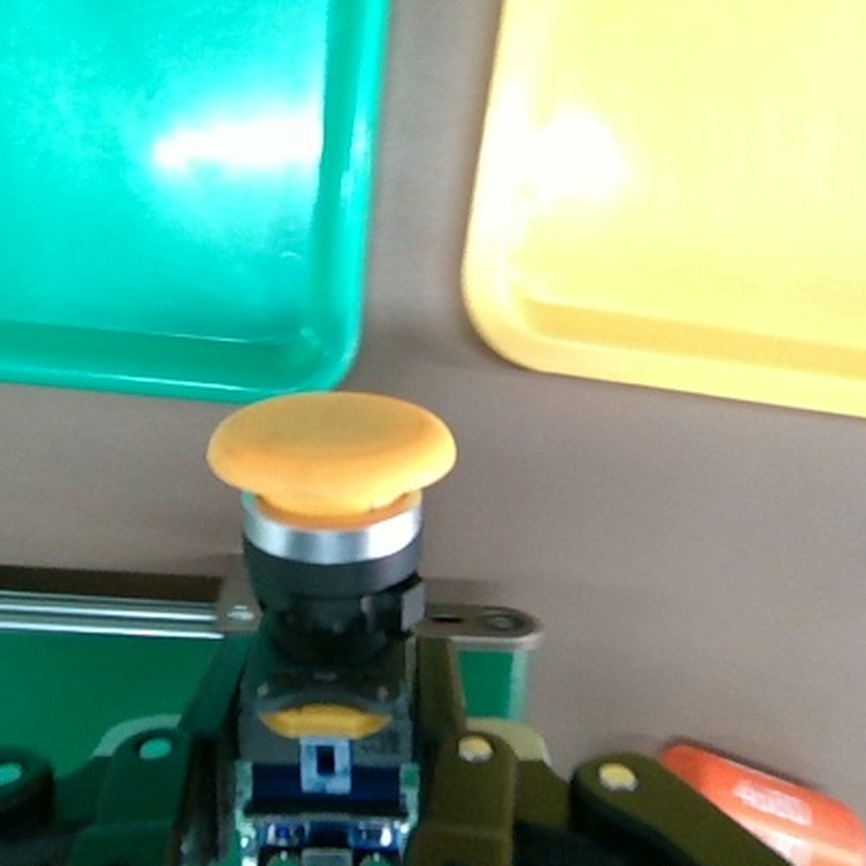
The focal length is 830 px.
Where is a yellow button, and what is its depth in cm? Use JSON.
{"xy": [331, 457], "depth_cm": 13.2}
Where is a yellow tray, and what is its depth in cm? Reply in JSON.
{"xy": [779, 142], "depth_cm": 32.9}
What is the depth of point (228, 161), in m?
0.322
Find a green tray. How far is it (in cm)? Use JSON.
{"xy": [39, 125], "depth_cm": 31.6}
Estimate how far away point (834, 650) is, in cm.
37.4
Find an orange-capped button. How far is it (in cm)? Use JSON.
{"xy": [807, 824], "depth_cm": 35.1}
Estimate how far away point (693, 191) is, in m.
0.331
